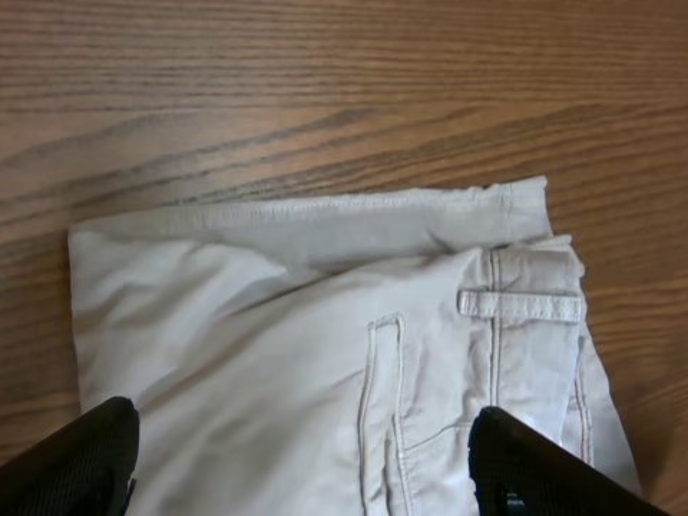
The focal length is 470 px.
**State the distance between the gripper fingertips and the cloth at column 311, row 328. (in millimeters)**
The gap is 126mm.

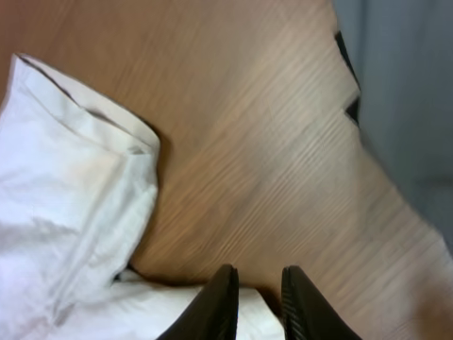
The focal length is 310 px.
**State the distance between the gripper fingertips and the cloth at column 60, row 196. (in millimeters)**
The gap is 405mm.

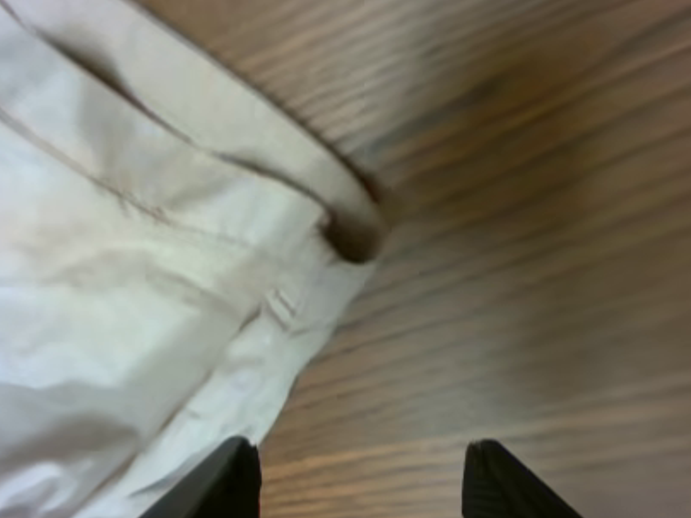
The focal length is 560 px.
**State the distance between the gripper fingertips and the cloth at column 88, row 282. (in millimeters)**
The gap is 163mm.

